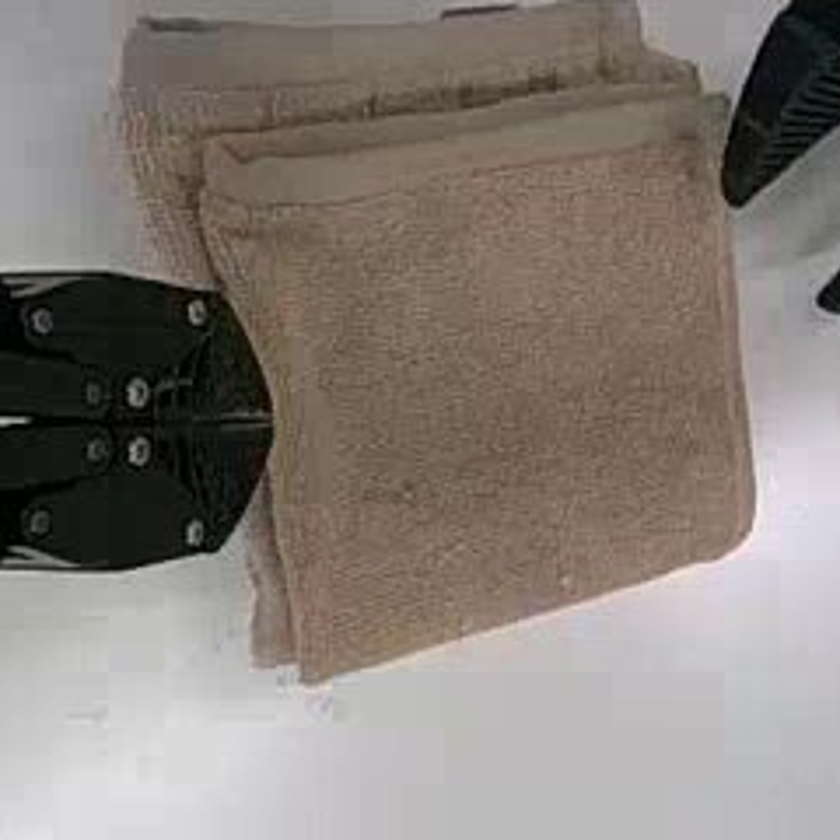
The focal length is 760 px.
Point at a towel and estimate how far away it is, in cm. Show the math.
Pixel: (470, 257)
Endpoints: (455, 112), (520, 619)
Apparent size = sqrt((520 - 455)^2 + (619 - 112)^2) = 511 px
Real size: about 16.9 cm
Depth = focal length * real size / apparent size = 760 * 16.9 / 511 = 25.1 cm
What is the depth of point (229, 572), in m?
0.27
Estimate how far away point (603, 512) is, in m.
0.27
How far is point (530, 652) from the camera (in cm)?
33.4
